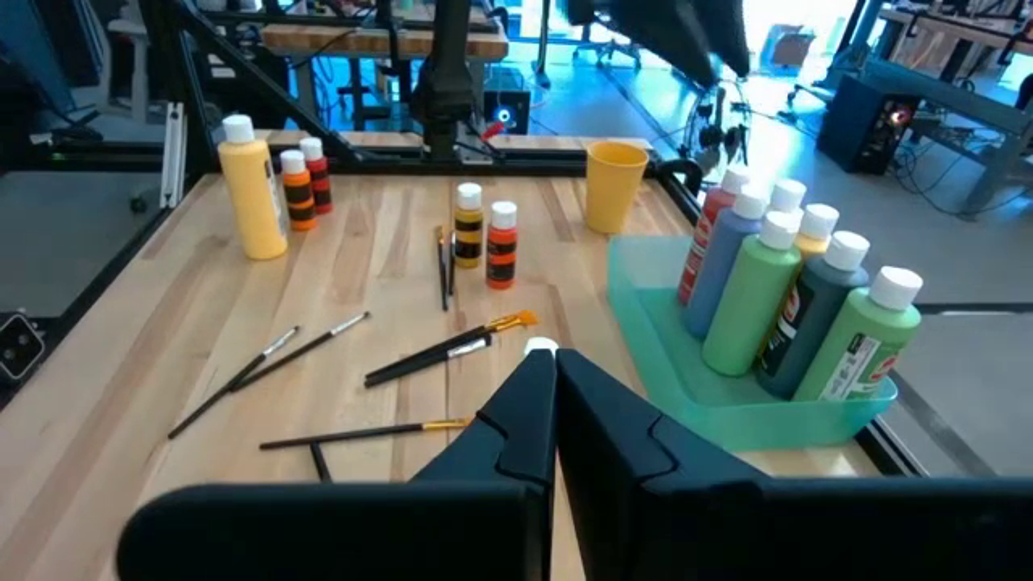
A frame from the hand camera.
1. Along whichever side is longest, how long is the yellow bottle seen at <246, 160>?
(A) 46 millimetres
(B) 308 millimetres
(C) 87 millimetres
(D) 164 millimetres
D
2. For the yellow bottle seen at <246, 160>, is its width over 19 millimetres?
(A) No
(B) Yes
B
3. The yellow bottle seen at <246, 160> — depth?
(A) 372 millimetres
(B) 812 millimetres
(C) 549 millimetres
C
